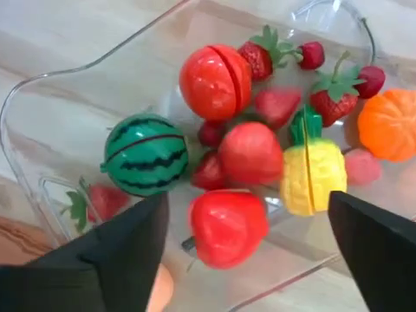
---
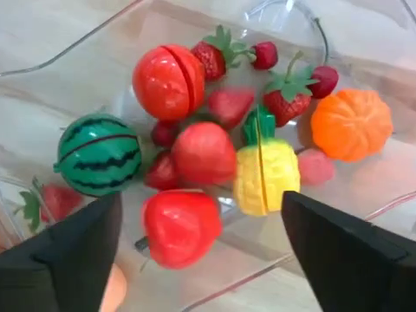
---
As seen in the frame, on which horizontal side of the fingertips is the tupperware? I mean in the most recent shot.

left

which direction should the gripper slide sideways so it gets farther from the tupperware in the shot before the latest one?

right

